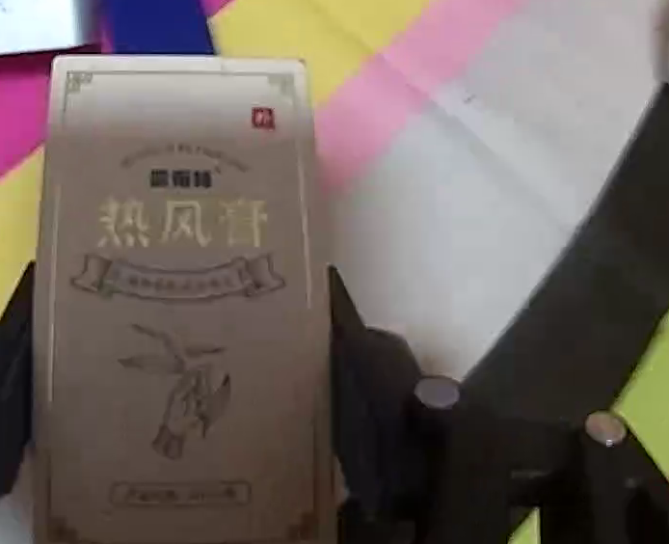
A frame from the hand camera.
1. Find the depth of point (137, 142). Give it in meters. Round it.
0.10 m
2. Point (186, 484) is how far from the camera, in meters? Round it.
0.10 m
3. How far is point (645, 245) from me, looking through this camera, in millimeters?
180 mm
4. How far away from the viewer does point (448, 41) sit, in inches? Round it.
7 in
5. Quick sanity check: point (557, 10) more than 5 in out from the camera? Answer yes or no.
yes
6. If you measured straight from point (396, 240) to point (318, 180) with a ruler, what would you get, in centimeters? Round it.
6 cm
